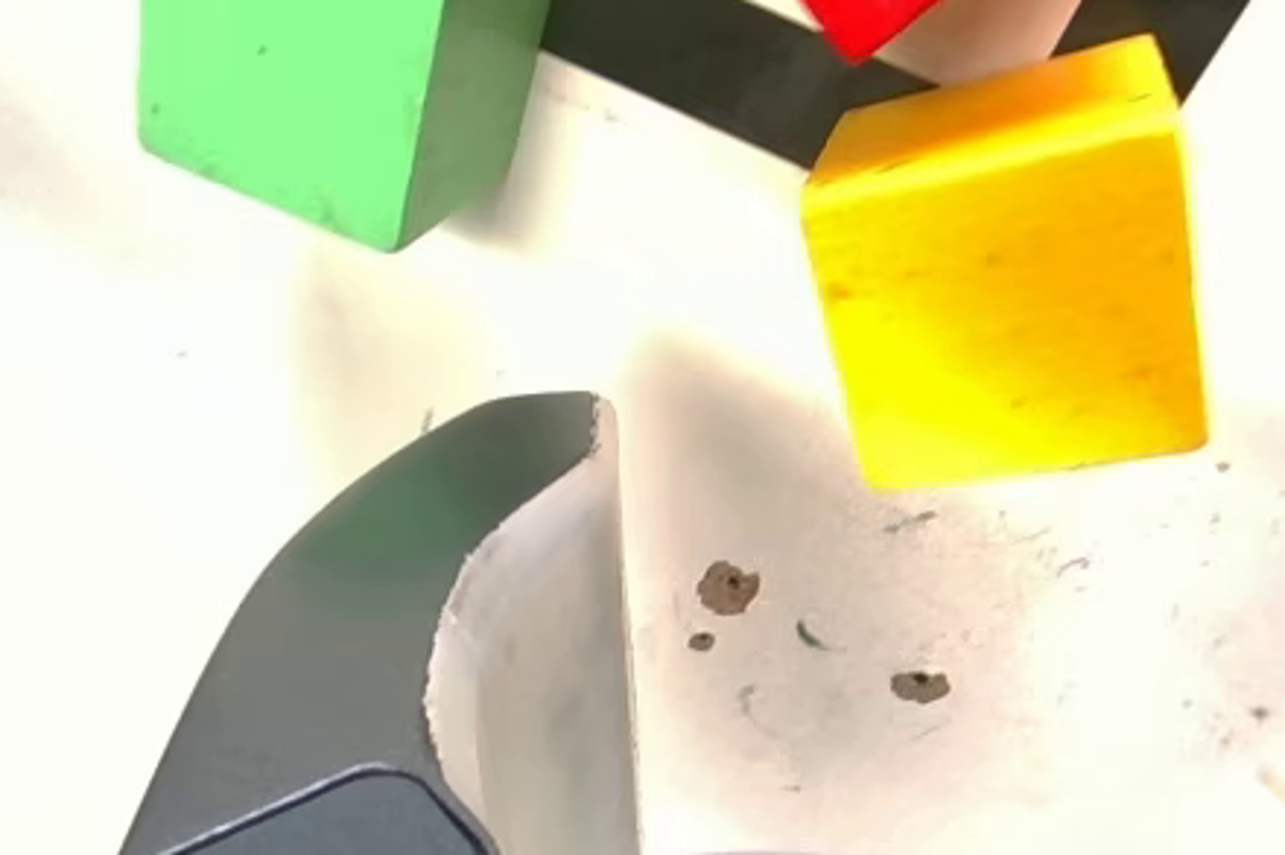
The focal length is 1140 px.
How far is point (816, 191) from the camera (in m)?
0.13
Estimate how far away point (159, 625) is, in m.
0.27
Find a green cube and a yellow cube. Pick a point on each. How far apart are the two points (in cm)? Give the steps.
Green cube: at (337, 59), depth: about 13.9 cm
Yellow cube: at (1000, 226), depth: about 12.5 cm
Gap in the image plane: about 8.0 cm
Depth gap = 13.9 - 12.5 = 1.4 cm
Distance = sqrt(gap in the image plane^2 + depth gap^2) = sqrt(8.0^2 + 1.4^2) = 8.1 cm
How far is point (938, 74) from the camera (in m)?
0.15
